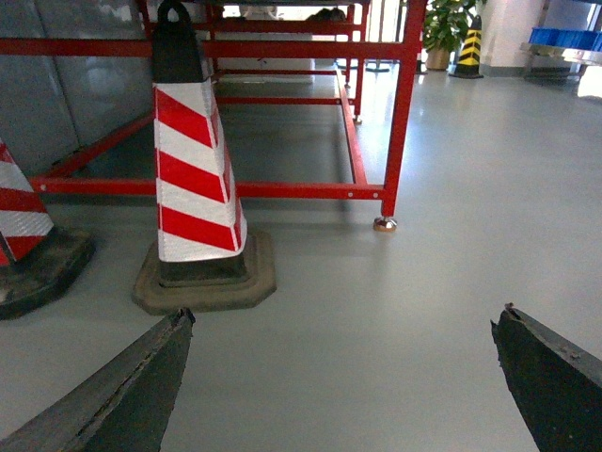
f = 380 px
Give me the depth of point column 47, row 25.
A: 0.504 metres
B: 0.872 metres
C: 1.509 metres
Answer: C: 1.509 metres
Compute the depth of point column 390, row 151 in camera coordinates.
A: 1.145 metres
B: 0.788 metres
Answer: A: 1.145 metres
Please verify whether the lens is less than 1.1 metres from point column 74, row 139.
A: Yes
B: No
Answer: B: No
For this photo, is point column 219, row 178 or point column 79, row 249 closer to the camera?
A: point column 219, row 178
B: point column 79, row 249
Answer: A: point column 219, row 178
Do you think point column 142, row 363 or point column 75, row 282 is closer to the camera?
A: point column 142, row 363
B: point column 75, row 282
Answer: A: point column 142, row 363
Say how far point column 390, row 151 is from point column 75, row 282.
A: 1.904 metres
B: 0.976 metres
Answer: B: 0.976 metres
